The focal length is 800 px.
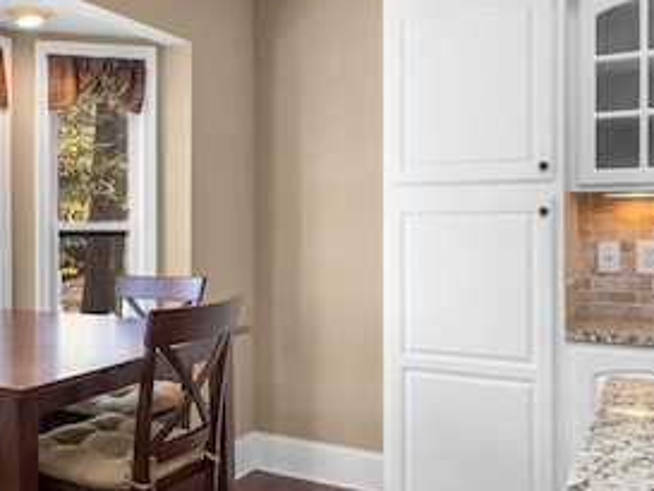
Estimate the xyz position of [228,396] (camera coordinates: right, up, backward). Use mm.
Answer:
(-324, -490, -2595)

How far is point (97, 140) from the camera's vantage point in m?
3.67

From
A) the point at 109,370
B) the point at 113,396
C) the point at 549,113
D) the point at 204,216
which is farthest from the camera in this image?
the point at 204,216

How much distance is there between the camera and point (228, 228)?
3971 millimetres

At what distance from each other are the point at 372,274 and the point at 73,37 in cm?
178

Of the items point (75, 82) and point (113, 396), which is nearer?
point (113, 396)

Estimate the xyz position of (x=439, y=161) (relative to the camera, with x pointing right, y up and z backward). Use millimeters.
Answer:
(403, 318, -3199)

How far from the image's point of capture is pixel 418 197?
3.24 m

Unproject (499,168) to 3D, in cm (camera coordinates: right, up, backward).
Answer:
(60, 28, -311)

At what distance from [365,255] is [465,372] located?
3.06ft

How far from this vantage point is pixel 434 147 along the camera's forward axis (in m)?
3.21

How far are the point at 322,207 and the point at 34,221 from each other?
141cm

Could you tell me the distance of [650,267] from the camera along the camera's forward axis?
3479 millimetres

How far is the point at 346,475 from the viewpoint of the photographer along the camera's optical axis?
13.1ft

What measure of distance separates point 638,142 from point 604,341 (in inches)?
29.7

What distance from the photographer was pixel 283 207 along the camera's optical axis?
13.6 ft

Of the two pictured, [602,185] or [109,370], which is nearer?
[109,370]

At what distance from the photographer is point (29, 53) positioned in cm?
342

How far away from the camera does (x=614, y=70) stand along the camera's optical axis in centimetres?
327

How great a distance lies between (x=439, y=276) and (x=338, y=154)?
1.02m

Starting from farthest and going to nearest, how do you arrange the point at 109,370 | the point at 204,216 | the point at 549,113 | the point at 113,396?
the point at 204,216 → the point at 549,113 → the point at 113,396 → the point at 109,370

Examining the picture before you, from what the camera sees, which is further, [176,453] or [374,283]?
[374,283]

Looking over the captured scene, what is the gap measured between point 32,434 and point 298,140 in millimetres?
2658
